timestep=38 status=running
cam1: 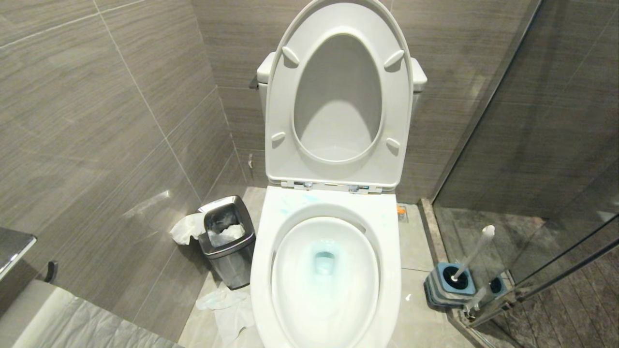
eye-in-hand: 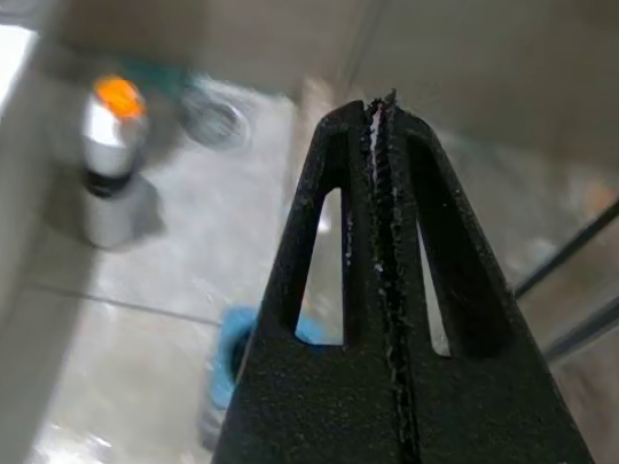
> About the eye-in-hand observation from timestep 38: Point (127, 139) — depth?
About 72.0cm
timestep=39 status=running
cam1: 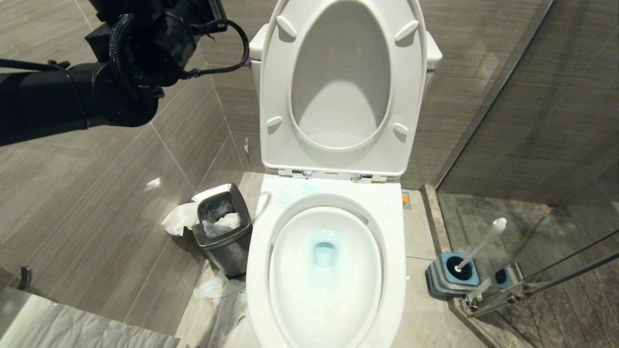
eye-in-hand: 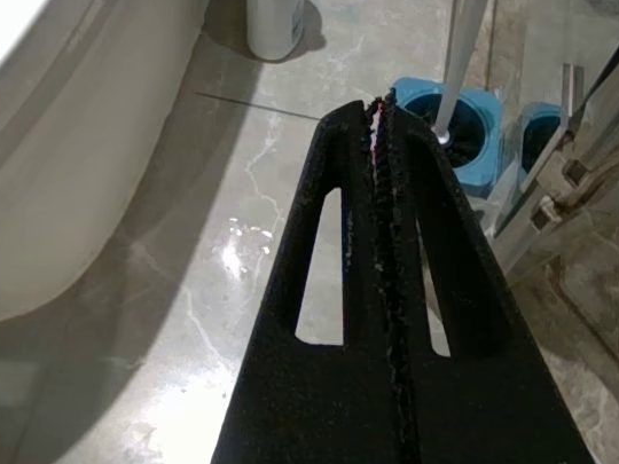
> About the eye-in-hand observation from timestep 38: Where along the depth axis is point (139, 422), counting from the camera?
About 82.3cm
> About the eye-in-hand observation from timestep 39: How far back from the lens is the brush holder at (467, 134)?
About 64.7cm
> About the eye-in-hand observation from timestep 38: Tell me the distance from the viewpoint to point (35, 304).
About 85.2cm
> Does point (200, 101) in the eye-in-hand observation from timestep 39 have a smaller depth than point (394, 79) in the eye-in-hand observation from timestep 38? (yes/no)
Yes
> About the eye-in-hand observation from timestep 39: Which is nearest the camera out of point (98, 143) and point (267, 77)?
Point (98, 143)
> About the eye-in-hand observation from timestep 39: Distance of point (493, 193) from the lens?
About 63.4cm
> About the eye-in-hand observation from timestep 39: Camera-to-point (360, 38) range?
About 89.5cm
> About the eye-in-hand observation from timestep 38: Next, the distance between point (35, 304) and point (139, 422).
About 18.0cm
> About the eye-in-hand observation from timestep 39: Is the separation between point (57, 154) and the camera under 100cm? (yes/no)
Yes
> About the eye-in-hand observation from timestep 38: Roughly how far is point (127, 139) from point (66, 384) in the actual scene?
About 29.0cm
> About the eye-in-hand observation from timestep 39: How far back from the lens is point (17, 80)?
About 40.0cm
